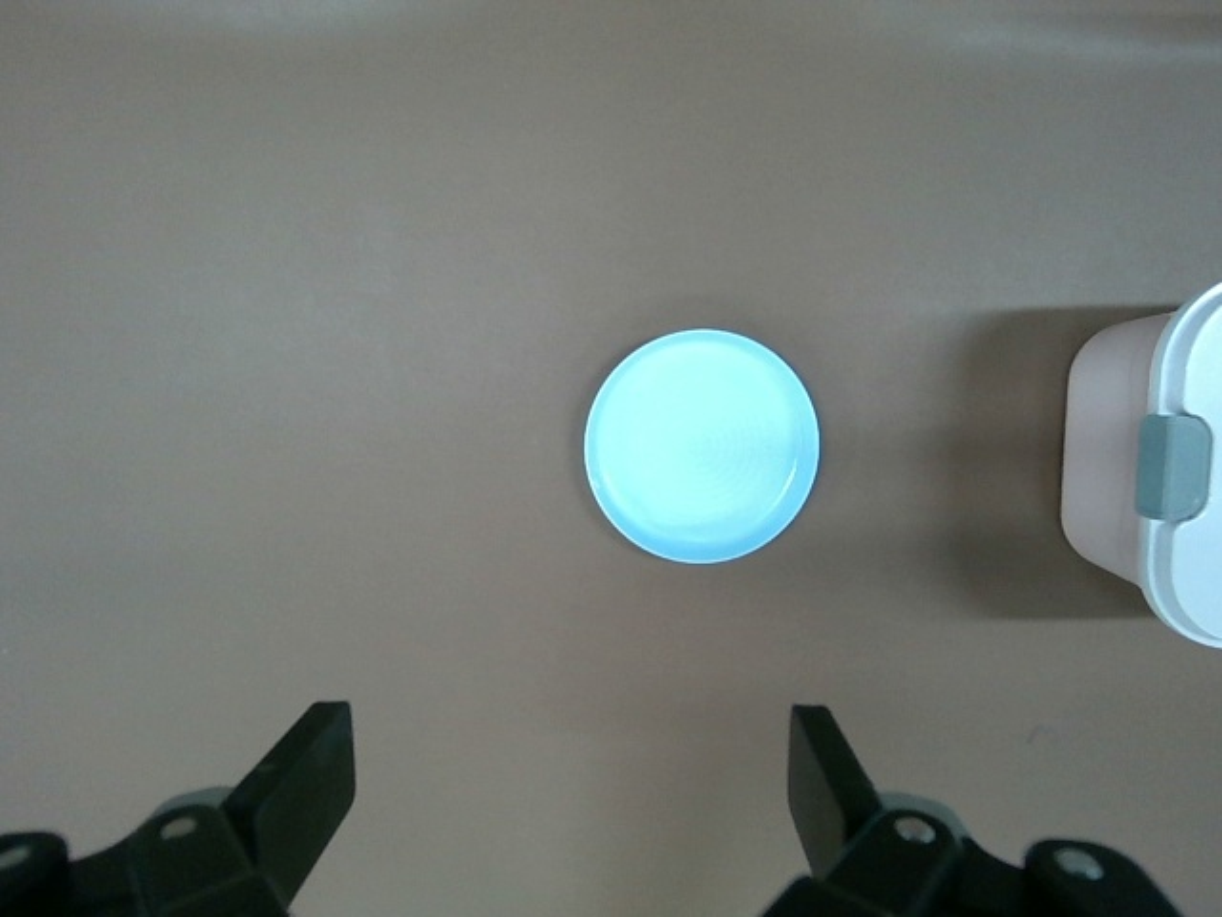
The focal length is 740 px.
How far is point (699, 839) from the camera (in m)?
0.647
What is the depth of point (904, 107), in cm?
57.7
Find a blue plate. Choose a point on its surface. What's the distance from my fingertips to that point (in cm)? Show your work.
Where the fingertips would meet: pixel (570, 746), depth ≈ 16.4 cm
Blue plate: pixel (701, 430), depth ≈ 60.2 cm
Ahead = object depth − fingertip depth = 60.2 − 16.4 = 43.8 cm
Right of the fingertips ≈ 7.9 cm
Down from the fingertips ≈ -9.1 cm
Distance = √(ahead² + right² + down²) = √(43.8² + 7.9² + (-9.1)²) = 45.4 cm
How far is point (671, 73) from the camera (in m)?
0.572
